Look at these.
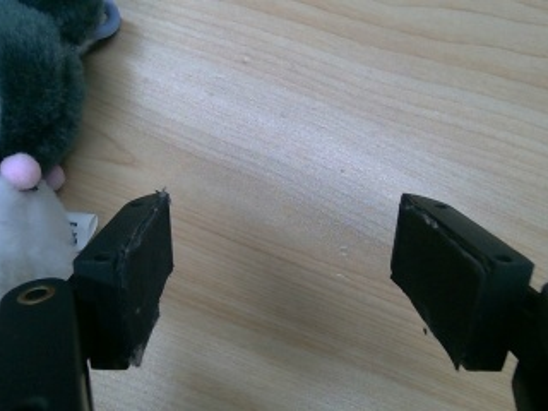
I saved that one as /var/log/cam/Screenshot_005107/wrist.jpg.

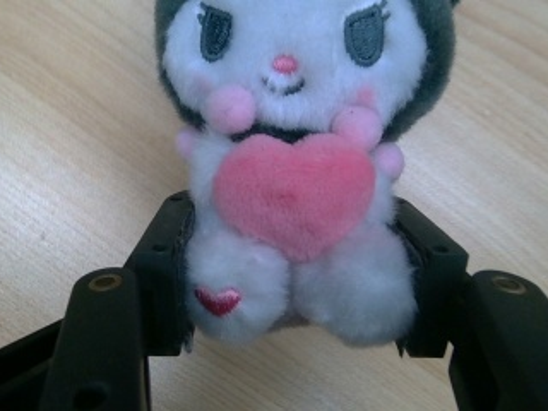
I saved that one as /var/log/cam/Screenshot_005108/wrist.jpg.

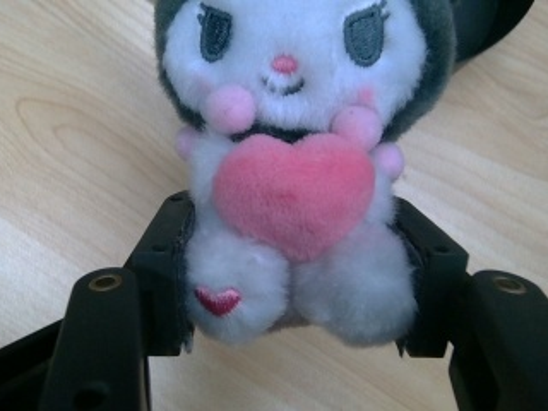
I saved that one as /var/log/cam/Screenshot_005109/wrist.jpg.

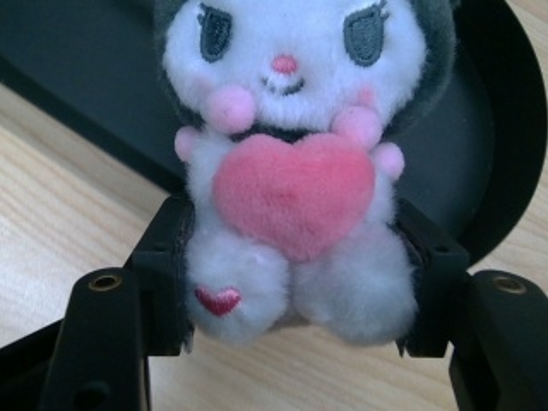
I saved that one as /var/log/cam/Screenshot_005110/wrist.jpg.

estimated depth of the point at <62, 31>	161 mm.
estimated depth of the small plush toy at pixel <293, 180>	68 mm.
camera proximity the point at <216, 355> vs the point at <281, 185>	The point at <281, 185>.
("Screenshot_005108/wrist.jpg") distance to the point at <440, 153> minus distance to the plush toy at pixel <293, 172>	85 mm.
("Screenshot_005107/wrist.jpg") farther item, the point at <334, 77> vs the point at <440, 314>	The point at <334, 77>.
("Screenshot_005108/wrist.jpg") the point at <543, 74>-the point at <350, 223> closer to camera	The point at <350, 223>.
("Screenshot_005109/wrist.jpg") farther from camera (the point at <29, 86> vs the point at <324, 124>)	The point at <29, 86>.
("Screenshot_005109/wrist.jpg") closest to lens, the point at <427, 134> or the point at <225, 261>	The point at <225, 261>.
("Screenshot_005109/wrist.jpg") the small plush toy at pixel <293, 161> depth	64 mm.
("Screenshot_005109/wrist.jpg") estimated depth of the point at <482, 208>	196 mm.
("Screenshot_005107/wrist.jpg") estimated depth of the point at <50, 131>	105 mm.
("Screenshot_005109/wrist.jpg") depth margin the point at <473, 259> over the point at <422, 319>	115 mm.
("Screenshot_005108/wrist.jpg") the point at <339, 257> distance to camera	70 mm.
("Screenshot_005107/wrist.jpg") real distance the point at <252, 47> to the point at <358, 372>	134 mm.
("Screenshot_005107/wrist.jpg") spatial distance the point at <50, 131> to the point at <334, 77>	109 mm.
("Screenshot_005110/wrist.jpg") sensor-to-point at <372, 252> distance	73 mm.
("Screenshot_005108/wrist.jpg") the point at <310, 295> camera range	71 mm.
